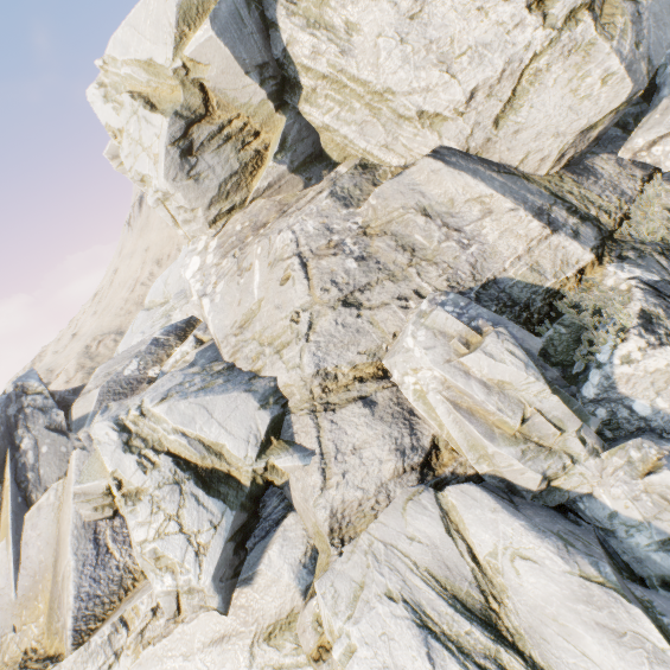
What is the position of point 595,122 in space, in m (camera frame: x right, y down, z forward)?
(6.81, -5.58, 10.02)

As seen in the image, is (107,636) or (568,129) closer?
(107,636)

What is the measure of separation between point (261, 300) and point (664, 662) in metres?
10.2

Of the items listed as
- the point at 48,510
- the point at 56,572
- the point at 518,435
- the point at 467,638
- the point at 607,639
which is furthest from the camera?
the point at 48,510

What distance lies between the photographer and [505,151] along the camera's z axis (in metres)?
10.9

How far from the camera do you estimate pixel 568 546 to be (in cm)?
600

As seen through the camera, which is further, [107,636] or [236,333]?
[236,333]

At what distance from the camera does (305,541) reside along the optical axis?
26.7ft

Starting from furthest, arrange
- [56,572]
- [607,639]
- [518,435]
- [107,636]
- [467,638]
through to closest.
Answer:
[56,572]
[107,636]
[518,435]
[467,638]
[607,639]

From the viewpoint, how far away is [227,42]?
11.0 meters

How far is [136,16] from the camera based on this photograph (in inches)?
501

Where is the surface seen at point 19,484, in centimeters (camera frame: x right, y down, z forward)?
(-963, 454, 1136)

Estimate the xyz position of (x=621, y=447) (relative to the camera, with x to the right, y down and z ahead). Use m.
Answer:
(4.84, 1.89, 6.74)

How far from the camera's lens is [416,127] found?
37.4 ft

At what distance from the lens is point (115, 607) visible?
8.68 m

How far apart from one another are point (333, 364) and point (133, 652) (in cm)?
731

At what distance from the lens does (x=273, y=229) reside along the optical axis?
41.4 feet

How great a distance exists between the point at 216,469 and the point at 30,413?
8177mm

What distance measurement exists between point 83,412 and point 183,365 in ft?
12.1

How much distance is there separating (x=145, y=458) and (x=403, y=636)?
648cm

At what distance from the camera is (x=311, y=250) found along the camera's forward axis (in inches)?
442

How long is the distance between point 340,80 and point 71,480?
14.5m

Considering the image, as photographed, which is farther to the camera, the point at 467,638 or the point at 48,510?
the point at 48,510
